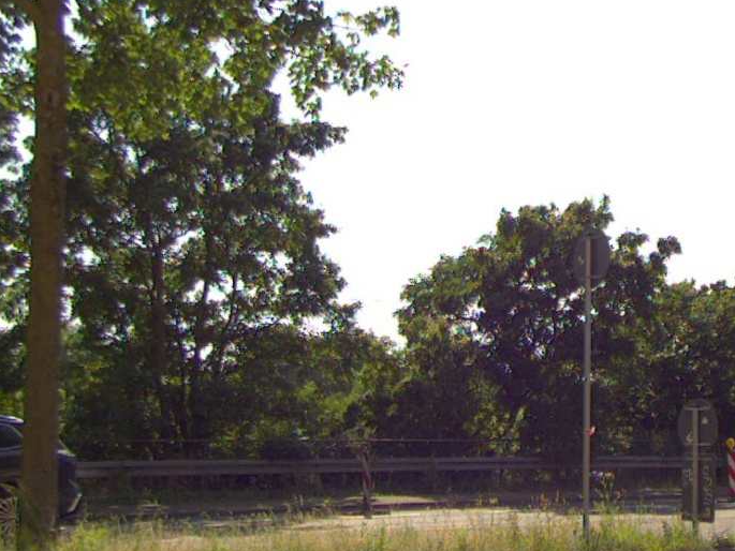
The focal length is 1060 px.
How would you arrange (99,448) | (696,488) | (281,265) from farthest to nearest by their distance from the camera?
1. (281,265)
2. (99,448)
3. (696,488)

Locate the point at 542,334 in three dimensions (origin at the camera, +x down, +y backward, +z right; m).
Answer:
(1.53, -28.68, 4.80)

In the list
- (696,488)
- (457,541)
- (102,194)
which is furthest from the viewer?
(102,194)

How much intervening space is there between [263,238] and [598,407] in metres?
10.1

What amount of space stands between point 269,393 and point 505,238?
8323 millimetres

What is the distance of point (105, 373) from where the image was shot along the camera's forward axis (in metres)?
26.3

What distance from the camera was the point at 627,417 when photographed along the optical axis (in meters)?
35.9

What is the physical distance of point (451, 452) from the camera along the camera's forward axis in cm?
2607

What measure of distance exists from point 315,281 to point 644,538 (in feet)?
51.6

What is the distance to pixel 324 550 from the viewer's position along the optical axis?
8.88 m

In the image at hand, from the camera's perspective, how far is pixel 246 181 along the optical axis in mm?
23390

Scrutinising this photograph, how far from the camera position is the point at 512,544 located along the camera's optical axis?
9.31 metres

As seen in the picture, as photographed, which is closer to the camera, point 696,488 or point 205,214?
point 696,488

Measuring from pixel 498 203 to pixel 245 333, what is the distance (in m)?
7.32

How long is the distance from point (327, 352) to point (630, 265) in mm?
8567

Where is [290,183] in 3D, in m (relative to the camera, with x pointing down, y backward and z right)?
(-2.01, -25.66, -1.72)

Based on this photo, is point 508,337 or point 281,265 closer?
point 281,265

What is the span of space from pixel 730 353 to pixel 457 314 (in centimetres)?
1075

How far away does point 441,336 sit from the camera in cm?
2664

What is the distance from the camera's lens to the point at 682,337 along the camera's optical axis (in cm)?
3503

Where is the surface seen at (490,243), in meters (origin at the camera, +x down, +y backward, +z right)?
(-0.80, -28.07, 3.30)

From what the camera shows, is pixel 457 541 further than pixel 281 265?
No

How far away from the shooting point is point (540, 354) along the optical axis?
27.8 metres
